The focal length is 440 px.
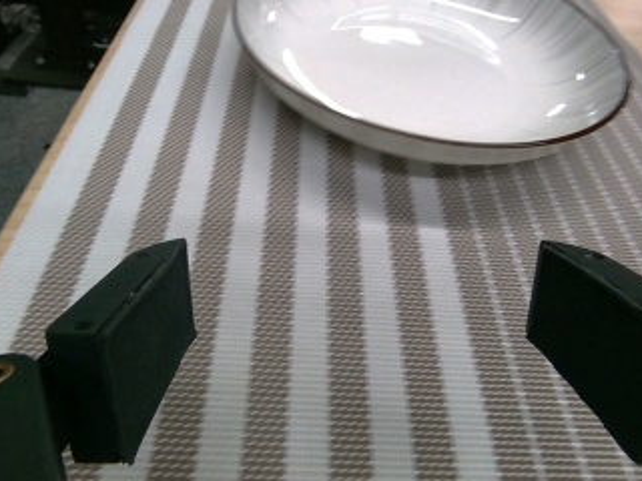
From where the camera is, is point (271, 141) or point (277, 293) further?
point (271, 141)

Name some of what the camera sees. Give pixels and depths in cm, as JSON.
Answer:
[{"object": "white plate", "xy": [430, 69], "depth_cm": 22.5}, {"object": "striped placemat", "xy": [348, 279], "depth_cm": 14.7}]

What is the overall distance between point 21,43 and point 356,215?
1.539 meters

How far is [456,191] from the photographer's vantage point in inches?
7.01

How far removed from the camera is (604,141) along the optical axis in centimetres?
20.9

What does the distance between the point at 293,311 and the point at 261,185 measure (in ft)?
0.184

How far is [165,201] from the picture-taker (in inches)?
6.30

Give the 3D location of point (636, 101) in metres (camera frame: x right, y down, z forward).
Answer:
(0.172, -0.076, 0.235)

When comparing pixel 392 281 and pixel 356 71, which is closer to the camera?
pixel 392 281

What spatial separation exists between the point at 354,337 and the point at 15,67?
1.471 metres

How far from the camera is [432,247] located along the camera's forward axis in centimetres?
15.9

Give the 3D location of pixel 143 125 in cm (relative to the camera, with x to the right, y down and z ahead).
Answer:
(-7.5, -4.9, 18.5)

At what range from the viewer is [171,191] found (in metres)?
0.163

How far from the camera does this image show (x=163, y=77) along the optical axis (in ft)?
0.676

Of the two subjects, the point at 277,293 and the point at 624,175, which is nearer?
the point at 277,293

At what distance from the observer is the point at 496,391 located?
12.8 cm

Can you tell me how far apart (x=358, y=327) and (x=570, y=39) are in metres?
0.195

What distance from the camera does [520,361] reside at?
135 millimetres
